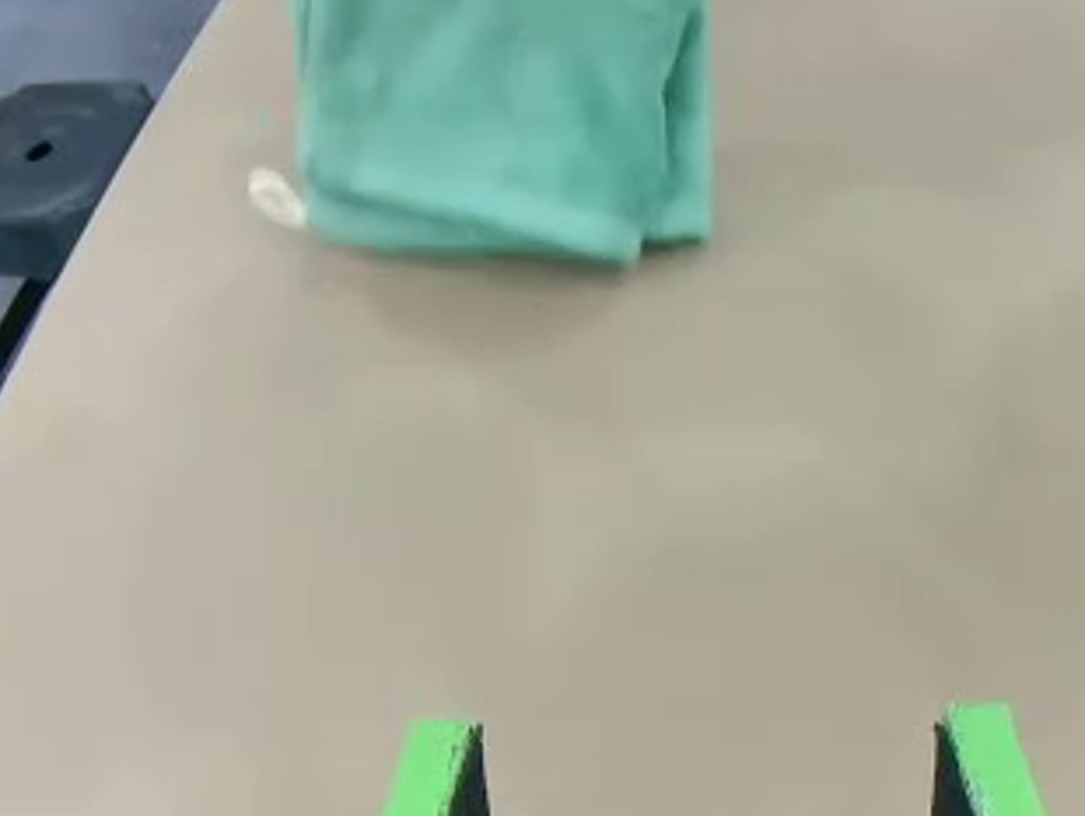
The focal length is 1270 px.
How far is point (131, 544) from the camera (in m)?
0.49
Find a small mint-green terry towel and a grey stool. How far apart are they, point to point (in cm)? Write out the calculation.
Small mint-green terry towel: at (498, 82), depth ≈ 53.5 cm
Grey stool: at (19, 194), depth ≈ 131.7 cm
Offset across the image ≈ 72.3 cm
Depth offset = 131.7 - 53.5 = 78.2 cm
Straight-line distance = sqrt(offset across the image^2 + depth offset^2) = sqrt(72.3^2 + 78.2^2) = 106.5 cm
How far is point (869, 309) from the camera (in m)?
0.57
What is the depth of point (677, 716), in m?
0.45
